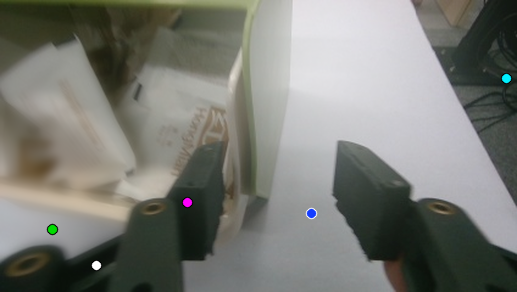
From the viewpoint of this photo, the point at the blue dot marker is 18 centimetres away.
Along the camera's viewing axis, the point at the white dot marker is 6 centimetres out.
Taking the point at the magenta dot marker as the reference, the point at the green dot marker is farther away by 11 centimetres.
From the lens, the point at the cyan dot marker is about 121 centimetres away.
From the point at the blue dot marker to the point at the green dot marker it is 18 centimetres.
